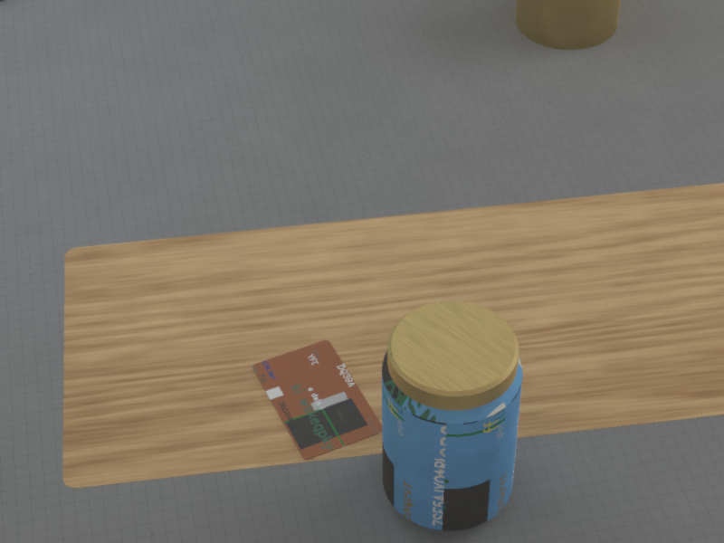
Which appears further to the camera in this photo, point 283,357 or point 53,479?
point 283,357

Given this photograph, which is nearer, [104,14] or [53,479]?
[53,479]

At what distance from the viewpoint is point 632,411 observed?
93.4 cm

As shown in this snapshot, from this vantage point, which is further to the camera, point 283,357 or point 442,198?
point 442,198

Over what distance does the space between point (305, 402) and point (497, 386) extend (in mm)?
183

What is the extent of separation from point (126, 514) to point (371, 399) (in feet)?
0.551

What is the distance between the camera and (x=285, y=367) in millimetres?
963

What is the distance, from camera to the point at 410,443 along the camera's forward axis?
82.2 cm

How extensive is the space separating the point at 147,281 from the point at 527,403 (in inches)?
10.71

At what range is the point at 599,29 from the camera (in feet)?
3.948

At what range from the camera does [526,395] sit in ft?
3.099

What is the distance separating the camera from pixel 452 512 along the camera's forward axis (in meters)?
0.851

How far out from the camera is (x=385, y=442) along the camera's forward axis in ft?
2.786

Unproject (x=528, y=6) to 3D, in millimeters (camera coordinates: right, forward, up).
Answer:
(132, 1204, 211)

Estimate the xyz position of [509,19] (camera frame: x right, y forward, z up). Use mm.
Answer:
(122, 1242, 207)

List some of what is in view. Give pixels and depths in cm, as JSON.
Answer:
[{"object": "jar", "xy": [450, 414], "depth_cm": 79.8}]

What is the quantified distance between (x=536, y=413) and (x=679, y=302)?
0.460 ft

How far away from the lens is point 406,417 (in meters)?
0.809
